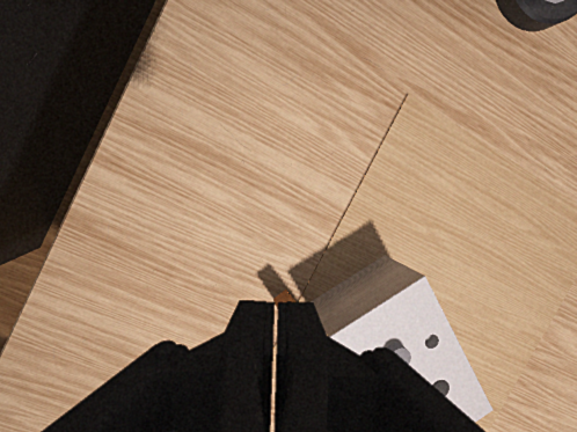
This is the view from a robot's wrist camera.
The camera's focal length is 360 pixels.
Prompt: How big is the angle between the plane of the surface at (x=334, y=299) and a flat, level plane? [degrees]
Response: 90

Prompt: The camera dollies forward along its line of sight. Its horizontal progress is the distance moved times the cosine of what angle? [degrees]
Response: 77

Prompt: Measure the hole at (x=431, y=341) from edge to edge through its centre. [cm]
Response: 1.2

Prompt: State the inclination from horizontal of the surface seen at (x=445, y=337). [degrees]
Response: 0

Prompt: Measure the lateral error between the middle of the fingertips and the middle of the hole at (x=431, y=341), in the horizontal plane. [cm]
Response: 17.6

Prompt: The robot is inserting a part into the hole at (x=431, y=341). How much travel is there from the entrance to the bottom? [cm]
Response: 0.8

